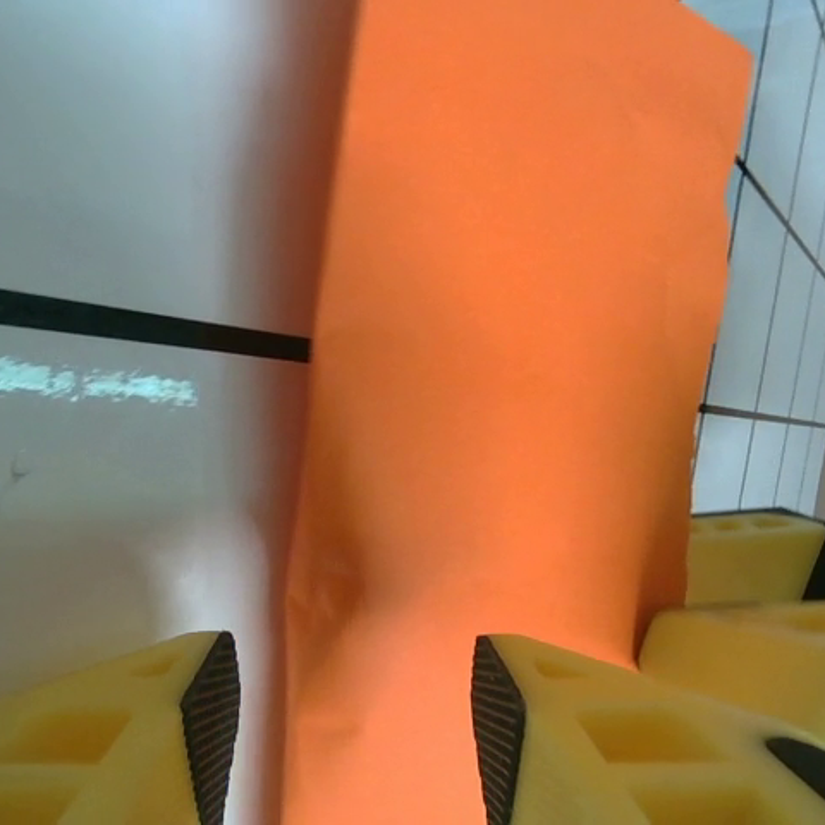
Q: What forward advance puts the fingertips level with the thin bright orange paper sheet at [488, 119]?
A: roughly 5.7 cm
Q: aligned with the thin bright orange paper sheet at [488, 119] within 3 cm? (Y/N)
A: N
